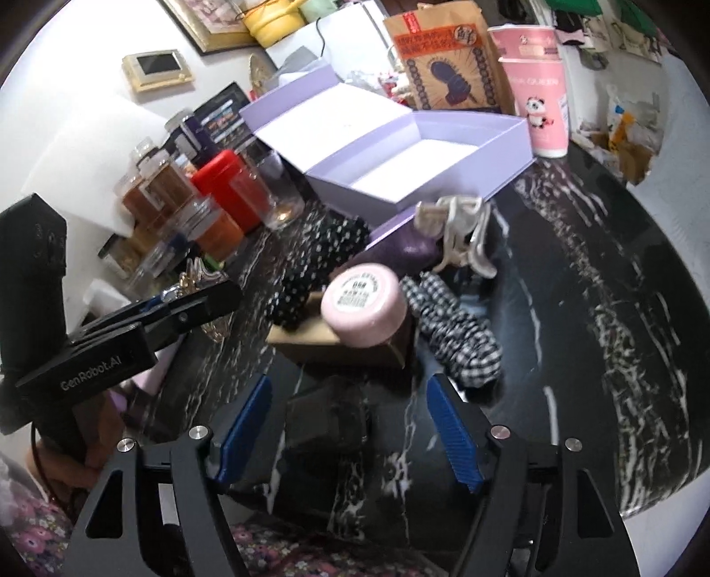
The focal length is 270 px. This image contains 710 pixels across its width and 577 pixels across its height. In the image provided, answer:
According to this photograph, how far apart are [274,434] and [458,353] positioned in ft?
0.50

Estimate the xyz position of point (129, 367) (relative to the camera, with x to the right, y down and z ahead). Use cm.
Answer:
(-8.8, 2.6, 8.1)

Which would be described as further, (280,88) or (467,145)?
(280,88)

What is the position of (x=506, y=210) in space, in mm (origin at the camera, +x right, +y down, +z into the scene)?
(156, -93, 229)

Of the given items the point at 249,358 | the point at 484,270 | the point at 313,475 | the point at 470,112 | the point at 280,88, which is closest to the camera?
the point at 313,475

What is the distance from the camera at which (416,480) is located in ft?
0.43

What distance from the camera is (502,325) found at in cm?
16.7

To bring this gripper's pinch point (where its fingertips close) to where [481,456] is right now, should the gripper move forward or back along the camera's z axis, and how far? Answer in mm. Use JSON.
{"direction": "back", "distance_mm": 66}

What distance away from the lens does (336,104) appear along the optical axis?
421 mm

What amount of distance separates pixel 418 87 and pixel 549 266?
14.48 inches

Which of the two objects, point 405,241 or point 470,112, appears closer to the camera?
point 405,241

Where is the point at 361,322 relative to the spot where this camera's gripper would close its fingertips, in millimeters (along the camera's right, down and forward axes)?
(5, -26, 16)

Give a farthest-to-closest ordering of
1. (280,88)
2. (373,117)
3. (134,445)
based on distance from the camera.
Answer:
(280,88) → (373,117) → (134,445)

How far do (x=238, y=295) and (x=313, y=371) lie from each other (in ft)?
0.32

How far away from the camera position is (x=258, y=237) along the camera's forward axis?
444 mm

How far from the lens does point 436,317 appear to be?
16.9 centimetres

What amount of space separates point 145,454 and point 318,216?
372 mm

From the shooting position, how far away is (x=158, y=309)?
107 millimetres

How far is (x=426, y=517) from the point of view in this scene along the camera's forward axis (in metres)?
0.11

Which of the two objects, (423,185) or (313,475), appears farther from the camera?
(423,185)

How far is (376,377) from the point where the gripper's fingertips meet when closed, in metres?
0.06

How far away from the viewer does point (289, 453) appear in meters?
0.18

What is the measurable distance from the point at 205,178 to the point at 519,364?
1.621 ft

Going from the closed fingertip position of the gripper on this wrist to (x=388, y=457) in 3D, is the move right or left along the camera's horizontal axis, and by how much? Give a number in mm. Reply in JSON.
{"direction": "right", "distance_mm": 23}

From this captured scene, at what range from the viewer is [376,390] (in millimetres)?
182

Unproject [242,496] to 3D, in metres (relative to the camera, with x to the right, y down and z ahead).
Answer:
(-0.085, 0.155, 0.166)

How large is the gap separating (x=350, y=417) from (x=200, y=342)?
0.27m
